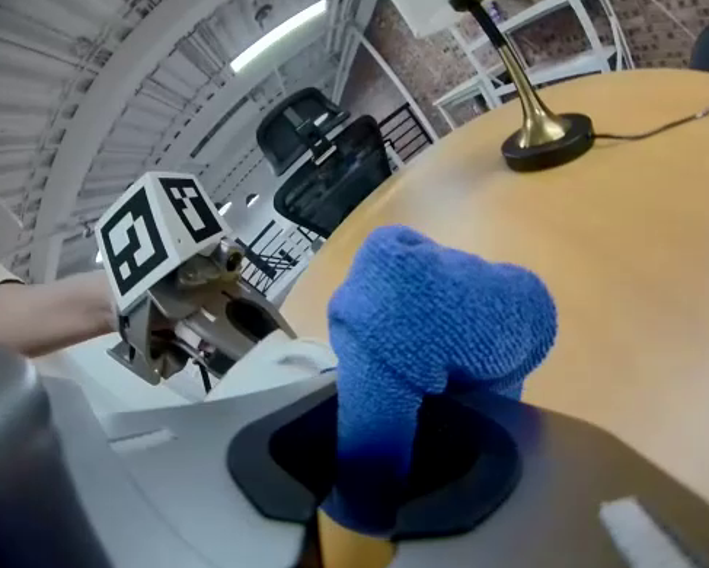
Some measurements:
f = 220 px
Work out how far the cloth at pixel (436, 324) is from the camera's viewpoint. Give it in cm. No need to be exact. 6
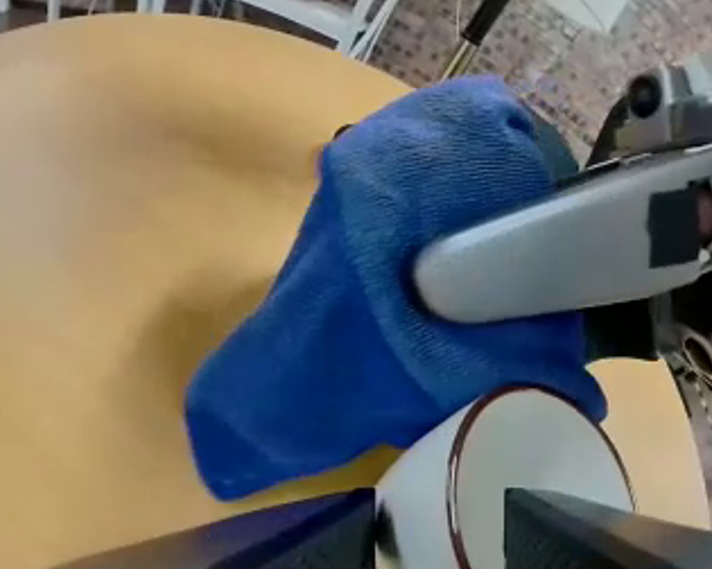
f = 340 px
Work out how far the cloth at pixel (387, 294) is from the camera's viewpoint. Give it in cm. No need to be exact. 11
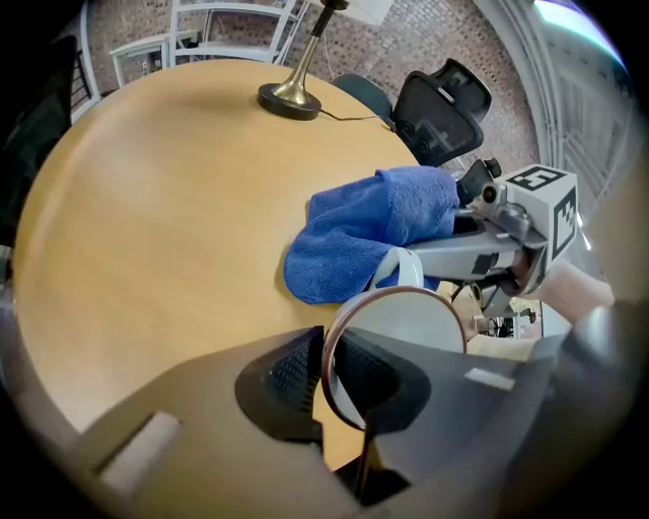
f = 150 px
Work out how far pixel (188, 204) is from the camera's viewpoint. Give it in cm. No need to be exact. 12
